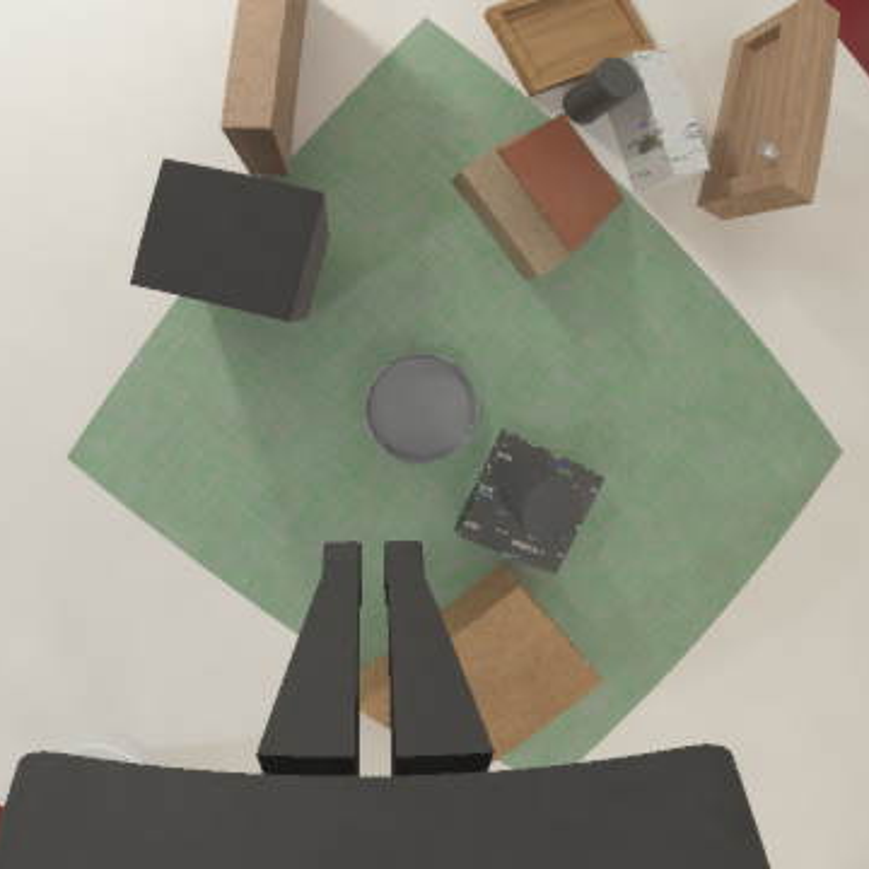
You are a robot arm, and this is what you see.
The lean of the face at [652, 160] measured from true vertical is 0 deg.
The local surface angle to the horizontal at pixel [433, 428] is 0 deg.
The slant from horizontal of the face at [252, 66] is 0 deg.
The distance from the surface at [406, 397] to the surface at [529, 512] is 120 mm.
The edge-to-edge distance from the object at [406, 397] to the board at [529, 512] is 23 mm.
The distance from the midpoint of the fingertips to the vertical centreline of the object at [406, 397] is 48 mm.
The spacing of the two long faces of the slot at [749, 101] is 53 mm.
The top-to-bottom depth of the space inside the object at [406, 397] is 11 mm.
